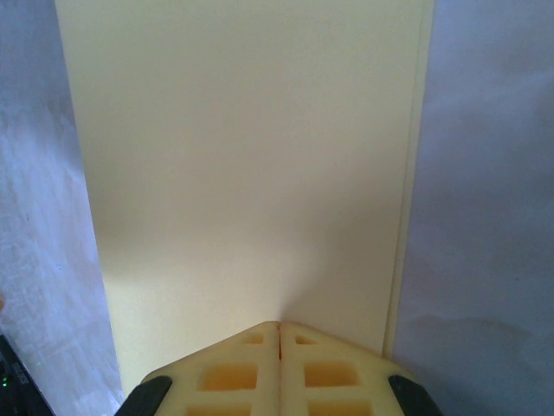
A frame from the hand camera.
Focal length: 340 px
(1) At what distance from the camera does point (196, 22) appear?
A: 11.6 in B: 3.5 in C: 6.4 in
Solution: B
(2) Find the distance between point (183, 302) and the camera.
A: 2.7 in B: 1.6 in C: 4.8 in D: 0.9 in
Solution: C
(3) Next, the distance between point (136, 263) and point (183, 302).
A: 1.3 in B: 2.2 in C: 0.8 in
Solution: A
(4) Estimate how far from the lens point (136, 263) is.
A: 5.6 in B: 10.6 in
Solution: A
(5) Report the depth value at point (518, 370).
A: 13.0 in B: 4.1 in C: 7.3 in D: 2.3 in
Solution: D
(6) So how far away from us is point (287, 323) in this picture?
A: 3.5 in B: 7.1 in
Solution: A
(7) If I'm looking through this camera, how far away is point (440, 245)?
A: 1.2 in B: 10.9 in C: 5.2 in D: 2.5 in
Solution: D
